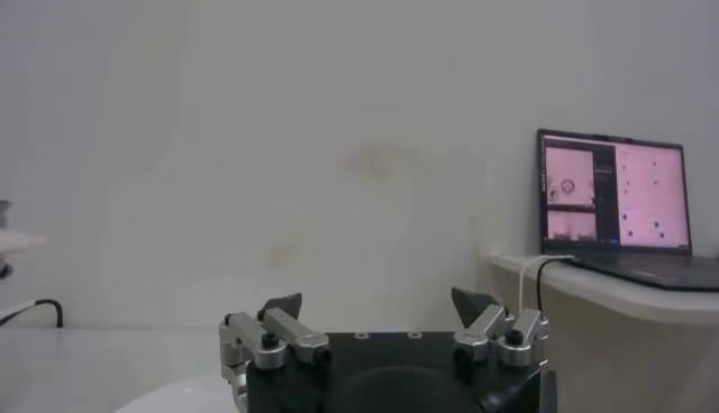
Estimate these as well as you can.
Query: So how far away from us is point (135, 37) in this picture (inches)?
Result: about 25.2 in
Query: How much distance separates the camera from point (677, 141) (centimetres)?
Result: about 84.6 cm
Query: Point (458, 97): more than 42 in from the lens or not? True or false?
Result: false
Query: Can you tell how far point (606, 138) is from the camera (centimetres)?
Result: about 79.9 cm
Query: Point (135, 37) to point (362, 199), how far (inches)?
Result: about 19.3 in
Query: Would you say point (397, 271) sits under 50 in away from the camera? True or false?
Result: true
